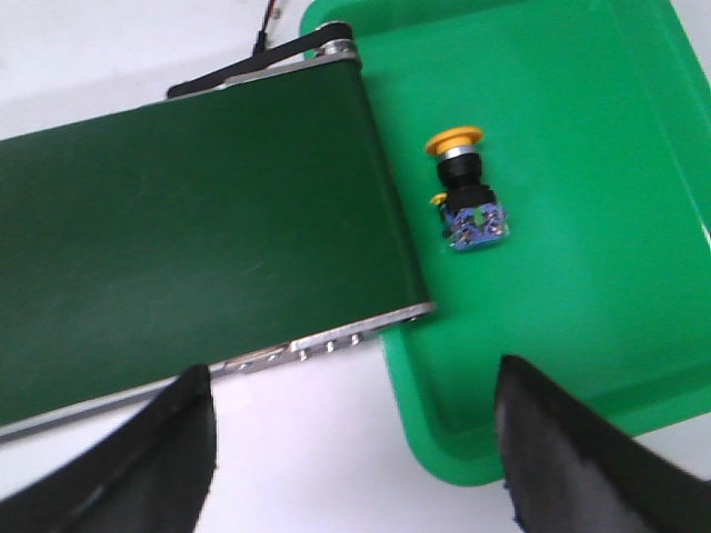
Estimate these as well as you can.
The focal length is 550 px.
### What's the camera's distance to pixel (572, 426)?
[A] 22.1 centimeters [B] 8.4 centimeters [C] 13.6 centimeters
[B]

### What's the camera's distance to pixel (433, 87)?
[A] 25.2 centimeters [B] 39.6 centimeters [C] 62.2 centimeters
[B]

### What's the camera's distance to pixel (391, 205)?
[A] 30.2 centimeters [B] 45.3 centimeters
[A]

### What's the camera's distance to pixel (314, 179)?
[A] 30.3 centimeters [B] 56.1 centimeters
[A]

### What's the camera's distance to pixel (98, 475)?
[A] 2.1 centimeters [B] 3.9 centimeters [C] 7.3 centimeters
[C]

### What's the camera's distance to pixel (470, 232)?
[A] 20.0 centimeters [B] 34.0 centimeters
[B]

